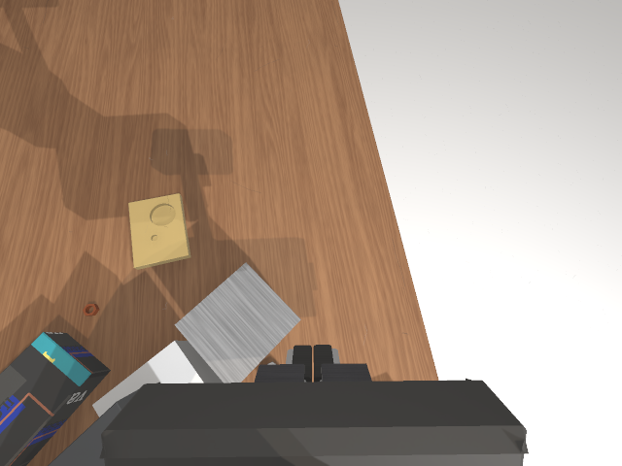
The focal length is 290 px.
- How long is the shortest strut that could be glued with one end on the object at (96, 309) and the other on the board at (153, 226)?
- Roughly 4.3 cm
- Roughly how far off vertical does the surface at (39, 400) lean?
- Roughly 90°
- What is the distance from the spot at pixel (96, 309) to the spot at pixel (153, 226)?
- Roughly 8.5 cm
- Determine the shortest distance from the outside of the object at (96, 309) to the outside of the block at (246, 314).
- Roughly 8.4 cm
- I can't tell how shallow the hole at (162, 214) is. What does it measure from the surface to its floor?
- Roughly 0.4 cm
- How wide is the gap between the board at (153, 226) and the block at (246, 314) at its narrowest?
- Roughly 5.4 cm
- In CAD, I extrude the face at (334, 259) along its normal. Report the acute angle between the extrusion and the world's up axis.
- Roughly 0°
